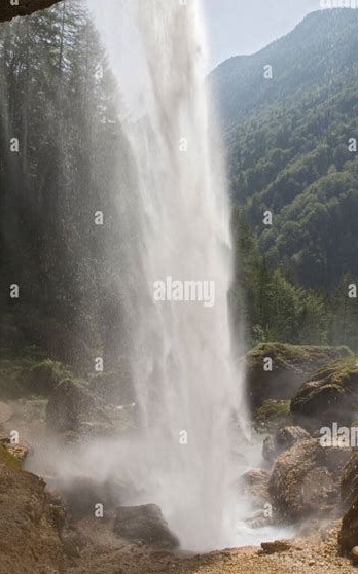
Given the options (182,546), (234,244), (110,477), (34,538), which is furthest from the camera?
(234,244)

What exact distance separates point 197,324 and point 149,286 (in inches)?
183

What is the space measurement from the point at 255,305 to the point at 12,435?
39.1 m

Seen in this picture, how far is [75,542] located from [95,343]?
21.1 meters

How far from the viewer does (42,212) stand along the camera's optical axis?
127 feet

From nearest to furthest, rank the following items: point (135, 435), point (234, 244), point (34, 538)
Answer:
1. point (34, 538)
2. point (135, 435)
3. point (234, 244)

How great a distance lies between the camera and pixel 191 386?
2206cm

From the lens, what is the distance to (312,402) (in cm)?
2508

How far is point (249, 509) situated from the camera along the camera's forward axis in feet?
55.0

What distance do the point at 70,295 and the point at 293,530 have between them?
79.2 feet

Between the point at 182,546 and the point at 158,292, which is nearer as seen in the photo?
the point at 182,546

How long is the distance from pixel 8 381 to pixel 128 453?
27.0 feet

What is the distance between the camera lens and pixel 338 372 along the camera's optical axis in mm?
26470

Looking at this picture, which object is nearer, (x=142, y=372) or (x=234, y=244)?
(x=142, y=372)

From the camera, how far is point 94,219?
131ft

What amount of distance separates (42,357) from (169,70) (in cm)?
1535

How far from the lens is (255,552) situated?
12.0 metres

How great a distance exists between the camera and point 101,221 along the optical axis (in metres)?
39.4

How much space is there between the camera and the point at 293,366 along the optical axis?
34148mm

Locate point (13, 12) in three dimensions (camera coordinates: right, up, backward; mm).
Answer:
(-1886, 3126, -6887)

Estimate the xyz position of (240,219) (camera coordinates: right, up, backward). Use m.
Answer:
(6.63, 7.27, -63.86)

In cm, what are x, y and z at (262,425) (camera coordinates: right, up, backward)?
(411, -678, -2835)

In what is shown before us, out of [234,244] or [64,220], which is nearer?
[64,220]
